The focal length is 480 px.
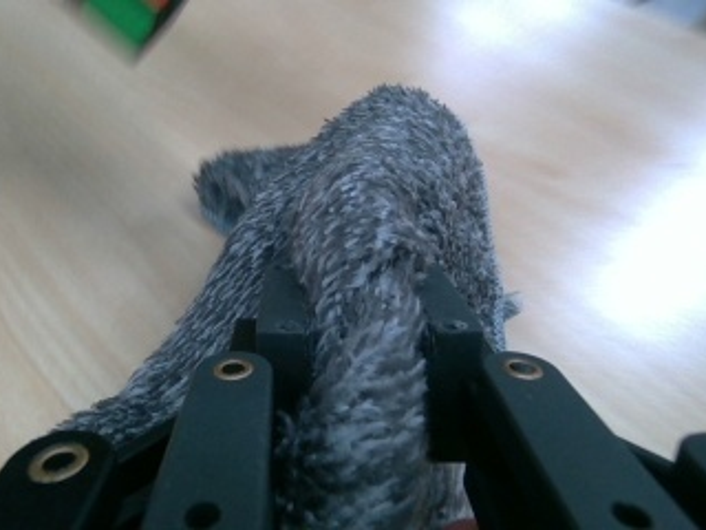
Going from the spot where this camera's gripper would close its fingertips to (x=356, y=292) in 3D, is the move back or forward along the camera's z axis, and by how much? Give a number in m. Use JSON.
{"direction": "back", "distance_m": 0.033}

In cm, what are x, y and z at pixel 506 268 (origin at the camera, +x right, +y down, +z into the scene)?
(5.7, 0.1, 18.5)

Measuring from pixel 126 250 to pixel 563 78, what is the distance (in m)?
0.260

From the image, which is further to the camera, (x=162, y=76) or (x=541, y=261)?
(x=162, y=76)

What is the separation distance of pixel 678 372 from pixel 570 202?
8.0cm

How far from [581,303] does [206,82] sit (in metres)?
0.190

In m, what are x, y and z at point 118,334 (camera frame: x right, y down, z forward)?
(-0.071, 0.021, 0.138)

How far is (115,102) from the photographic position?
205mm

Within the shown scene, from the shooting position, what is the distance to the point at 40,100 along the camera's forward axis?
19.7cm

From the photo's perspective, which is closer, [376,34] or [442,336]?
[442,336]

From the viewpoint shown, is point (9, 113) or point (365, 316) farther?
point (9, 113)

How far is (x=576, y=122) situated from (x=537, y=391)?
0.232 meters

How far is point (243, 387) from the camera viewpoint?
0.065m

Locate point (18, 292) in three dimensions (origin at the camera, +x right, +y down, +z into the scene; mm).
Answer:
(-105, 9, 140)

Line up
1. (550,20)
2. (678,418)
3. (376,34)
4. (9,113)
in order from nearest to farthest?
(678,418), (9,113), (376,34), (550,20)

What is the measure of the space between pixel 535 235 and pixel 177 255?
13.9cm

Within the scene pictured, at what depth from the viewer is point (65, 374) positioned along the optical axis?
0.128 metres

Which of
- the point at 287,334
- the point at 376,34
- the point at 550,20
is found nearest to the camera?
the point at 287,334

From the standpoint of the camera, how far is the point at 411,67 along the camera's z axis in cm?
26.7

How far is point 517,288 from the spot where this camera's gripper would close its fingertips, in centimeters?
9.1

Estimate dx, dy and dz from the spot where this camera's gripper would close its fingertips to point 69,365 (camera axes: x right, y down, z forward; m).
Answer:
(-0.080, 0.020, 0.017)

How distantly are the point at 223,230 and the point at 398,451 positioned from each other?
120mm

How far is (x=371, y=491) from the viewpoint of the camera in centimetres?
6.6

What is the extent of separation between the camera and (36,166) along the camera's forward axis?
173mm

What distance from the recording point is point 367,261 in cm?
8.2

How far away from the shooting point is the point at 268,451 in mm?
54

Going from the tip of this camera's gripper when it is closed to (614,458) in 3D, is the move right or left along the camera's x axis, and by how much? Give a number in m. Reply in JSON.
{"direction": "right", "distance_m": 0.030}
